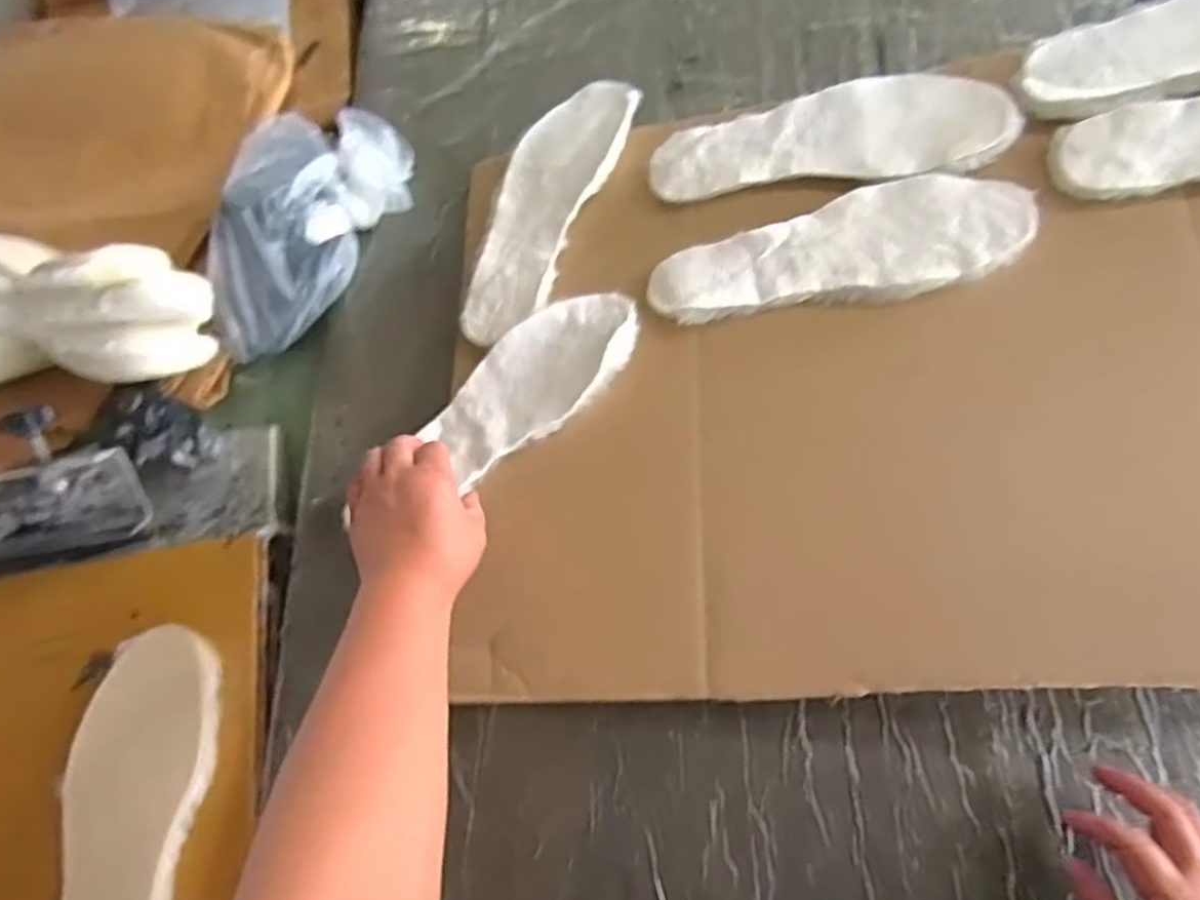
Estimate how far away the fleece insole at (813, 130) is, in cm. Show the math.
Edges: (650, 158), (1023, 116)
True size: about 31.1 cm
Size in the image = sqrt((1023 - 650)^2 + (158 - 116)^2) = 375 px
Focal length: about 740 px
Distance from the camera = focal length * true size / size in the image = 740 * 31.1 / 375 = 61.4 cm
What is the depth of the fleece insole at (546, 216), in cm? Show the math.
Edges: (602, 81), (472, 345)
True size: about 26.1 cm
Size in the image = sqrt((602 - 472)^2 + (345 - 81)^2) = 294 px
Distance from the camera = focal length * true size / size in the image = 740 * 26.1 / 294 = 65.7 cm
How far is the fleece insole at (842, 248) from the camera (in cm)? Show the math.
Edges: (646, 288), (1038, 213)
True size: about 31.3 cm
Size in the image = sqrt((1038 - 646)^2 + (288 - 213)^2) = 399 px
Distance from the camera = focal length * true size / size in the image = 740 * 31.3 / 399 = 58.1 cm
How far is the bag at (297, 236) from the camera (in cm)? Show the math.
Edges: (392, 126), (223, 346)
True size: about 24.5 cm
Size in the image = sqrt((392 - 223)^2 + (346 - 126)^2) = 277 px
Distance from the camera = focal length * true size / size in the image = 740 * 24.5 / 277 = 65.5 cm
